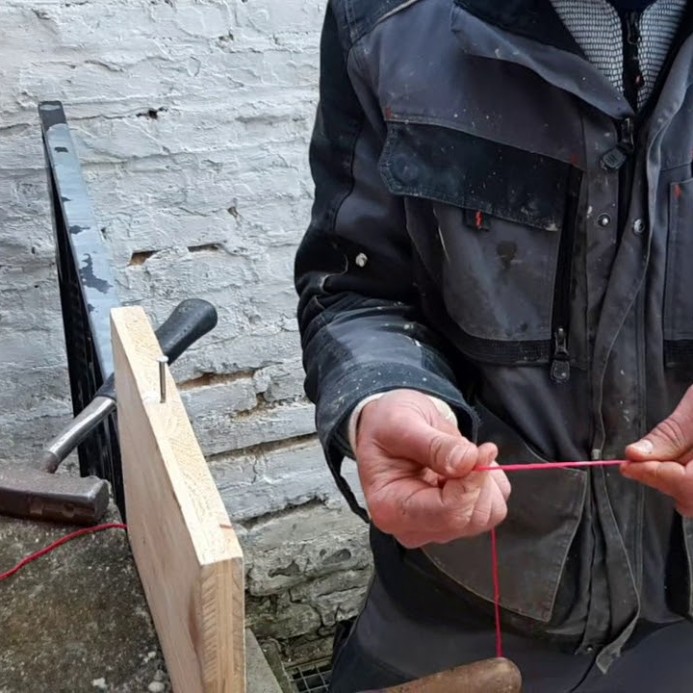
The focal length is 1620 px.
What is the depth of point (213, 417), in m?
1.934
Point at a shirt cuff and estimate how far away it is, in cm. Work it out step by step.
Pixel: (377, 396)
Endpoints: (346, 422), (451, 407)
Apparent span = √((451 − 346)² + (422 − 407)²) = 106 px
True span ≈ 7.6 cm
Distance from the camera = focal length × true span ÷ apparent span = 1620 × 7.6 ÷ 106 = 116.2 cm
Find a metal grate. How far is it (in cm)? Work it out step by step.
Pixel: (83, 294)
Endpoints: (57, 101), (124, 516)
Apparent span = √((124 − 57)² + (516 − 101)²) = 420 px
True span ≈ 39.1 cm
Distance from the camera = focal length × true span ÷ apparent span = 1620 × 39.1 ÷ 420 = 150.8 cm
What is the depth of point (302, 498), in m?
2.078
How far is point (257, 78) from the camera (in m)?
1.739
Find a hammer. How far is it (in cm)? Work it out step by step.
Pixel: (42, 476)
Endpoints: (1, 513), (215, 311)
Apparent span = √((215 − 1)² + (513 − 311)²) = 294 px
True span ≈ 26.3 cm
Distance from the camera = focal length × true span ÷ apparent span = 1620 × 26.3 ÷ 294 = 144.9 cm
